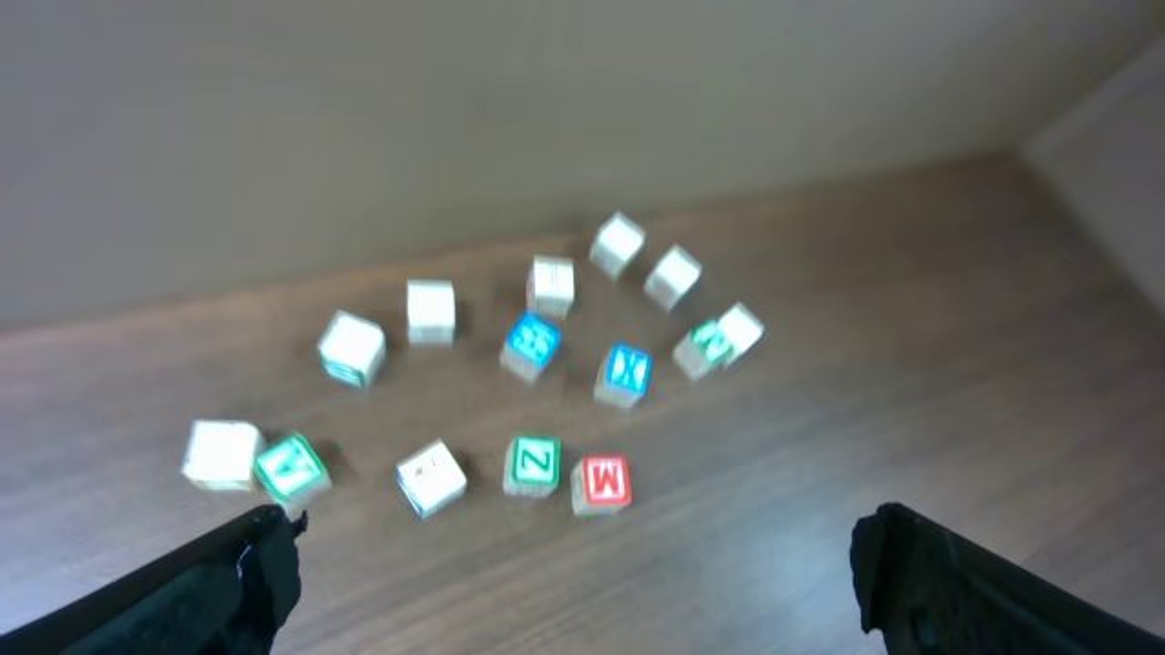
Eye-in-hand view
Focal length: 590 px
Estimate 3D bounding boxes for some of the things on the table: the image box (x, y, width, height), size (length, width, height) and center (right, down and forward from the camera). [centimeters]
green letter cube: [502, 435, 59, 64]; [3.5, 3.3, 3.1]; [-3.6, 9.3, 38.1] cm
white cube: [319, 311, 67, 77]; [3.6, 3.6, 3.1]; [-15.0, 1.7, 38.9] cm
white cube: [408, 280, 47, 66]; [3.4, 2.8, 3.2]; [-10.6, -0.7, 41.6] cm
blue letter cube: [501, 313, 60, 69]; [3.4, 3.3, 3.2]; [-3.8, 1.7, 42.4] cm
blue letter cube: [595, 344, 57, 64]; [3.5, 3.4, 3.2]; [2.7, 3.8, 43.2] cm
white cube: [644, 246, 59, 65]; [3.7, 3.2, 3.2]; [7.3, -3.7, 49.0] cm
white cube: [590, 213, 54, 65]; [3.9, 3.3, 3.1]; [2.8, -6.4, 49.2] cm

